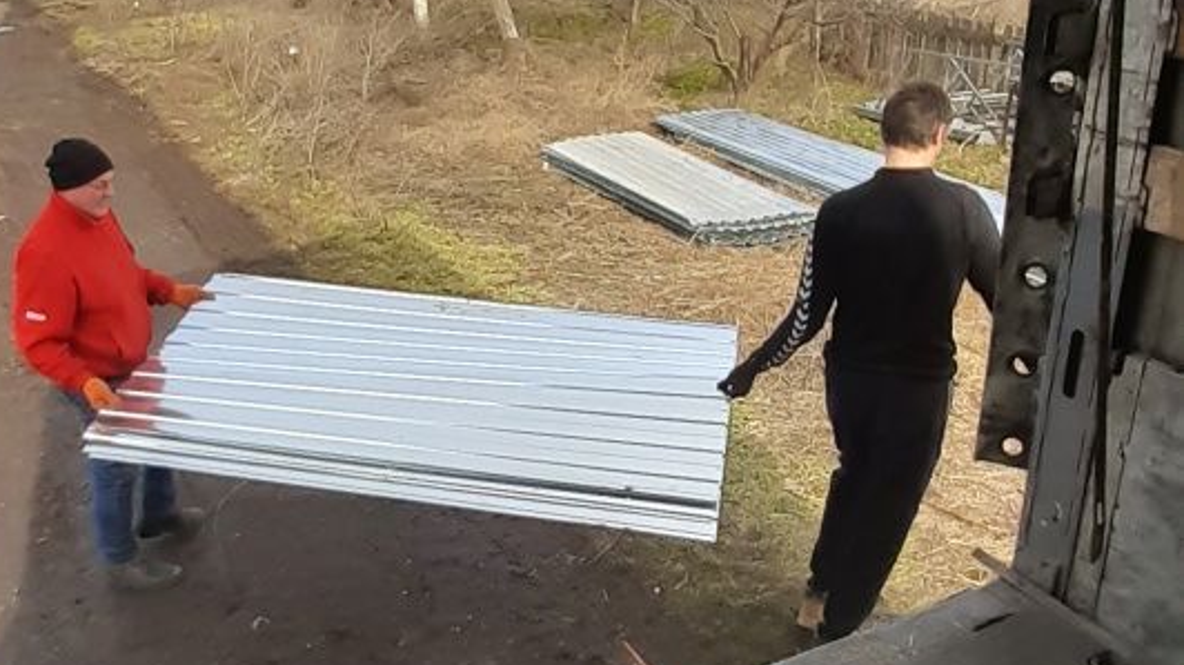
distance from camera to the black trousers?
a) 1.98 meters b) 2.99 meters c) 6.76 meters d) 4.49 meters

d)

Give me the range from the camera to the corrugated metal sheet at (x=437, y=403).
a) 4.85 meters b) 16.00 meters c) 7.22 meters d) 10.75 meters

a)

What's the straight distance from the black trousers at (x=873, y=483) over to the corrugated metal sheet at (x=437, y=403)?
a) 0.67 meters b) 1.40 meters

b)

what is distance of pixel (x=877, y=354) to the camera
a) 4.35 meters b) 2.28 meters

a)

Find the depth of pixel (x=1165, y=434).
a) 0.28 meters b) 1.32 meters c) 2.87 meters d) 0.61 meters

c)

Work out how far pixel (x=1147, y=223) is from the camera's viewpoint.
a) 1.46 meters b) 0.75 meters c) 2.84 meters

c)

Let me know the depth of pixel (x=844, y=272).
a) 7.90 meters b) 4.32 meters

b)

